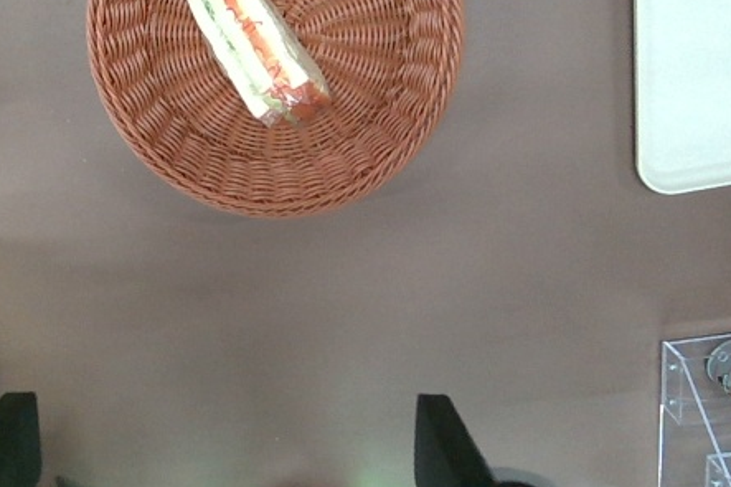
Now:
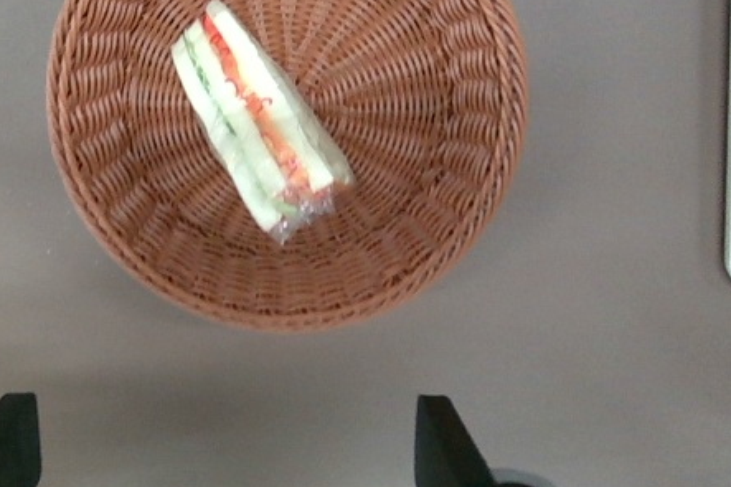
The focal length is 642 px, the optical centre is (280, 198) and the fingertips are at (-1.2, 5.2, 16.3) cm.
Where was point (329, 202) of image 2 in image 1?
[304, 96]
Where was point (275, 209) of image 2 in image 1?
[264, 102]
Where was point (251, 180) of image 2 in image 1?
[246, 82]
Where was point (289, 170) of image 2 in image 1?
[275, 73]
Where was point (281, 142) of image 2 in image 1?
[268, 52]
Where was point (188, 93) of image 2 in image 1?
[198, 20]
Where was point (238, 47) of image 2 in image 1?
out of view
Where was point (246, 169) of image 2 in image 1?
[242, 73]
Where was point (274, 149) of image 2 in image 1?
[263, 58]
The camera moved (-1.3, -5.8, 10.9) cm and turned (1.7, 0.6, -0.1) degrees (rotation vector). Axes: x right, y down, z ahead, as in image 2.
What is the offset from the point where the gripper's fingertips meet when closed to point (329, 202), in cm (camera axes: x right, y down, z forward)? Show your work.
Match in image 1: (304, 96)
Lens distortion: small
Corrected for the turn = (304, 96) rotated by (-1.7, -0.6, 0.1) degrees = (297, 116)
Disparity in y = 116 - 202 = -86 px
Pixels from centre = 116 - 198 = -82 px
Depth = (focal length * move down - pixels from centre * move ahead) / disparity = (642 * (-5.8) - (-82) * 10.9) / (-86) = (-3723.6 - (-893.8)) / (-86) = -2829.8 / (-86) = 32.9 cm
Right of the camera = (x - centre x) * depth / focal length = (329 - 280) * 32.9 / 642 = 2.5 cm
Down from the camera = (y - centre y) * depth / focal length = (202 - 198) * 32.9 / 642 = 0.2 cm
From the fingertips = (right, down, depth) - fingertips = (2.5, 0.2, 32.9) - (-1.2, 5.2, 16.3) = (3.7, -5.0, 16.6) cm
Between the fingers? no
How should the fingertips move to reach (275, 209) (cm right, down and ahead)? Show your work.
Match in image 1: (264, 102)
Lens distortion: small
Corrected for the turn = (264, 102) rotated by (-1.7, -0.6, 0.1) degrees = (257, 121)
Disparity in y = 121 - 209 = -88 px
Pixels from centre = 121 - 198 = -77 px
Depth = (focal length * move down - pixels from centre * move ahead) / disparity = (642 * (-5.8) - (-77) * 10.9) / (-88) = (-3723.6 - (-839.3)) / (-88) = -2884.3 / (-88) = 32.8 cm
Right of the camera = (x - centre x) * depth / focal length = (275 - 280) * 32.8 / 642 = -0.3 cm
Down from the camera = (y - centre y) * depth / focal length = (209 - 198) * 32.8 / 642 = 0.6 cm
From the fingertips = (right, down, depth) - fingertips = (-0.3, 0.6, 32.8) - (-1.2, 5.2, 16.3) = (0.9, -4.6, 16.5) cm
Between the fingers? no
